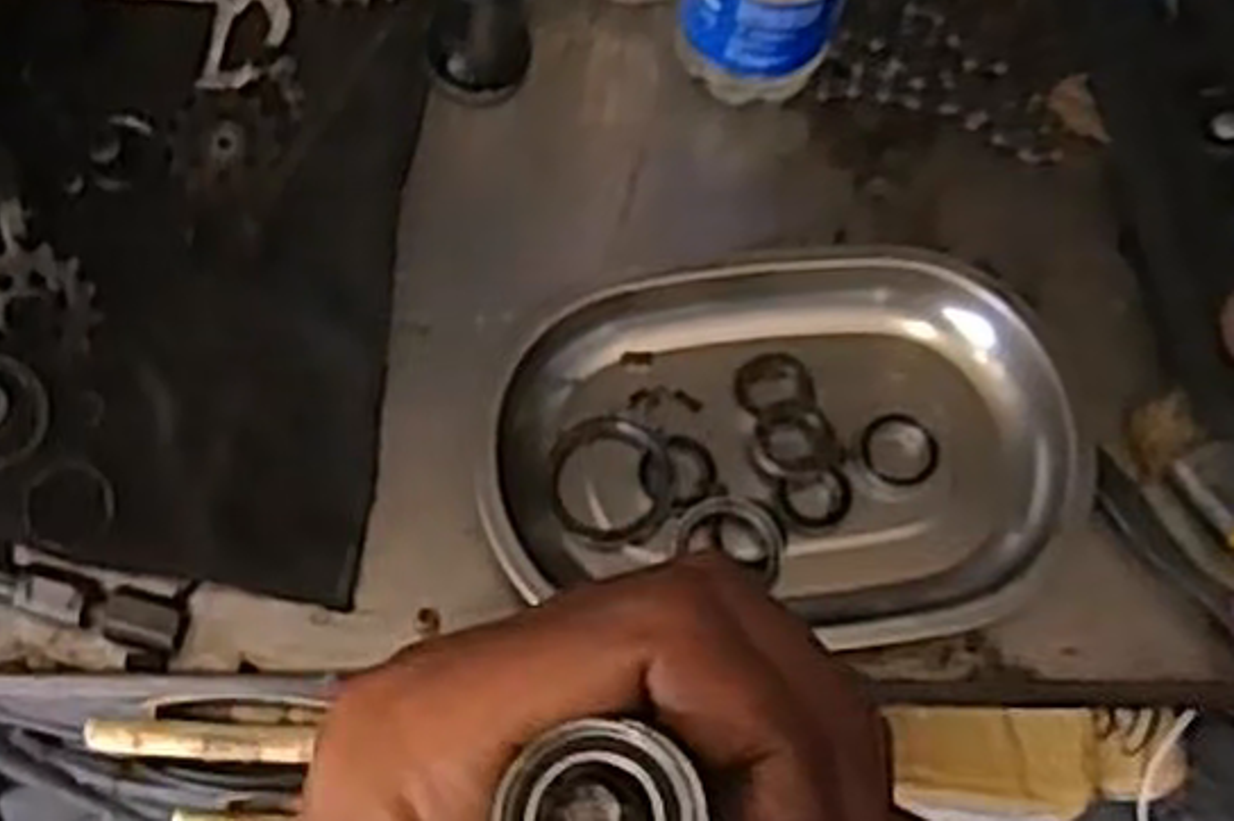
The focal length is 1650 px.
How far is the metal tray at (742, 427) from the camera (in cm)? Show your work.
Edge pixels: (479, 484), (1077, 427)
Physical size ≈ 22.5 cm
Apparent size = √((1077 − 479)² + (484 − 427)²) = 601 px
Depth = focal length × physical size ÷ apparent size = 1650 × 22.5 ÷ 601 = 61.8 cm
